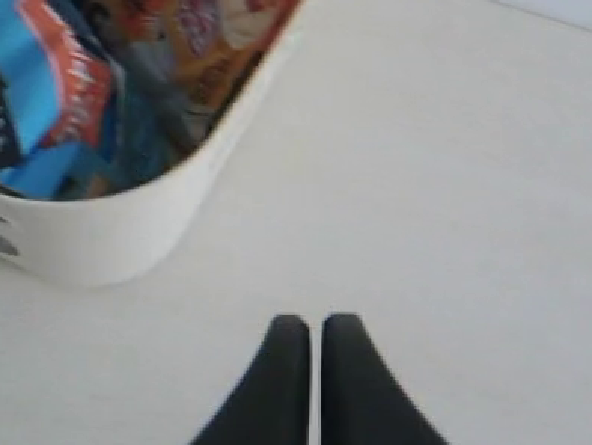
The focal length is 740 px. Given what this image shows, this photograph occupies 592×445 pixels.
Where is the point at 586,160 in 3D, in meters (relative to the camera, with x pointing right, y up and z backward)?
(0.171, 0.036, -0.429)

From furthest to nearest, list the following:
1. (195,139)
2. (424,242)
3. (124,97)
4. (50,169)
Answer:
(424,242) → (195,139) → (124,97) → (50,169)

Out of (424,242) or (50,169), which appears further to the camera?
(424,242)

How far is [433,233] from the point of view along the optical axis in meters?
0.40

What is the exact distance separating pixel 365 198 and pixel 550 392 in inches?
5.33

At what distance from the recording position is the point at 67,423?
1.112ft

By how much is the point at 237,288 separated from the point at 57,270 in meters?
0.09

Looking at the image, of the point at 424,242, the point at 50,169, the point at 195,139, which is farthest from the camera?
the point at 424,242

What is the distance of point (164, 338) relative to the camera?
0.36 m

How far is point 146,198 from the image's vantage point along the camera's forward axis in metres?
0.23

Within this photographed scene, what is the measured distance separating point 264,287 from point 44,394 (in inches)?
4.28

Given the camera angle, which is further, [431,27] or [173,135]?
[431,27]

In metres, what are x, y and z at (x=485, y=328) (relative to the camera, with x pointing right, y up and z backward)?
(0.098, -0.054, -0.384)

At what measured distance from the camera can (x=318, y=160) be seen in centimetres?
40.1

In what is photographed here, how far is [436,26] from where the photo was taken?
0.44 meters

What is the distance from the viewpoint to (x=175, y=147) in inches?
13.96

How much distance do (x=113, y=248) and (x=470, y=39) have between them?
0.878ft

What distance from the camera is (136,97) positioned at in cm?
31.9

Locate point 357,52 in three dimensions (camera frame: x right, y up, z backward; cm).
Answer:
(3.6, 10.0, -42.9)

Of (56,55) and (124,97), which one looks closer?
(56,55)

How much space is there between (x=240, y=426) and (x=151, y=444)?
274 mm

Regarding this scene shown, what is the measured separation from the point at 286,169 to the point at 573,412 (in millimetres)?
190

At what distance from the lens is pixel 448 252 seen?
395 mm
